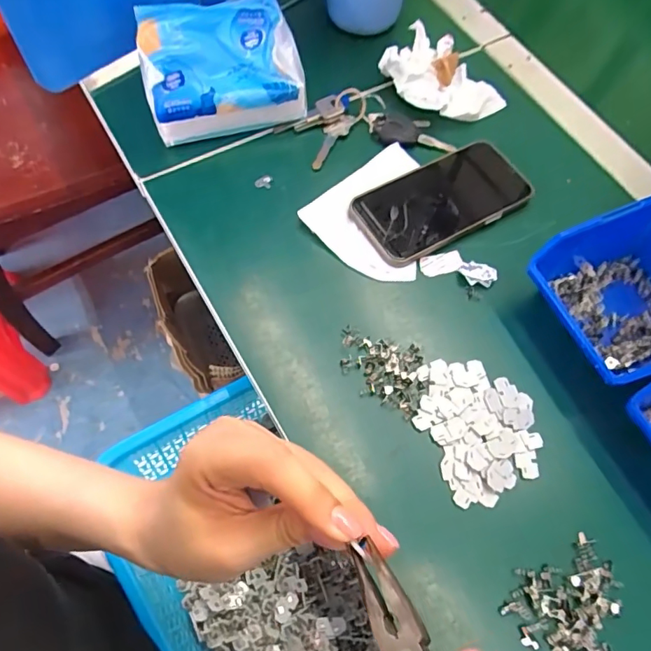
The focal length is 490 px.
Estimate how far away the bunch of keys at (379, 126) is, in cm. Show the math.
Edges: (274, 129), (456, 149)
Actual size across the view ≈ 17.4 cm
Size in pixels = sqrt((456 - 274)^2 + (149 - 129)^2) = 183 px
Depth = focal length * actual size / size in pixels = 490 * 17.4 / 183 = 46.6 cm
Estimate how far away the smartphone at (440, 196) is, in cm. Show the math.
Edges: (367, 237), (514, 167)
Actual size across the view ≈ 14.6 cm
Size in pixels = sqrt((514 - 367)^2 + (237 - 167)^2) = 163 px
Depth = focal length * actual size / size in pixels = 490 * 14.6 / 163 = 43.9 cm
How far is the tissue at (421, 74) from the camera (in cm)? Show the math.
Edges: (412, 24), (489, 116)
Actual size across the view ≈ 11.7 cm
Size in pixels = sqrt((489 - 412)^2 + (116 - 24)^2) = 120 px
Depth = focal length * actual size / size in pixels = 490 * 11.7 / 120 = 47.8 cm
